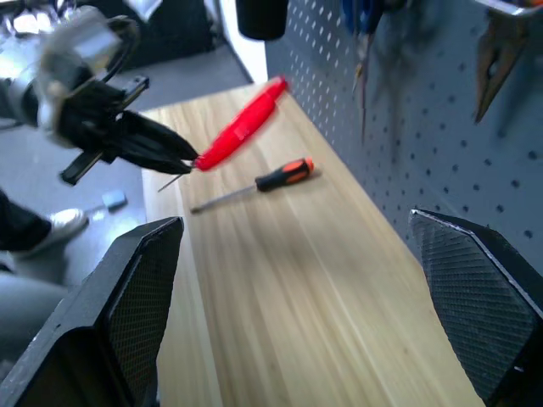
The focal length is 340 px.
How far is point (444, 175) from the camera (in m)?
0.279
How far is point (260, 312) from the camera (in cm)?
34.7
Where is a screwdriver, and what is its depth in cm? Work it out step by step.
Pixel: (294, 171)
Endpoints: (193, 212), (313, 164)
Size in the image = √((313 - 193)² + (212 - 164)²) = 129 px
Physical size ≈ 18.0 cm
Depth = focal length · physical size / size in the image = 340 · 18.0 / 129 = 47.4 cm
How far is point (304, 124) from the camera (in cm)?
56.8
